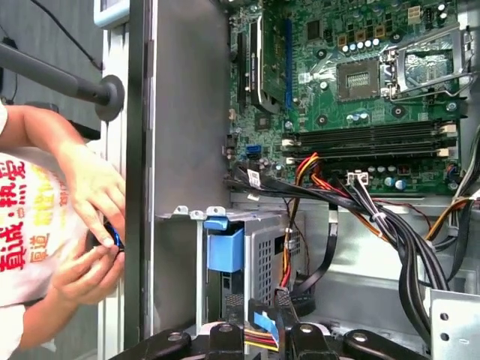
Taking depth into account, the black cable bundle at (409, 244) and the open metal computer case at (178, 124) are 22.9 centimeters apart.
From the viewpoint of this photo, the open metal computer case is 30.2 centimeters away.
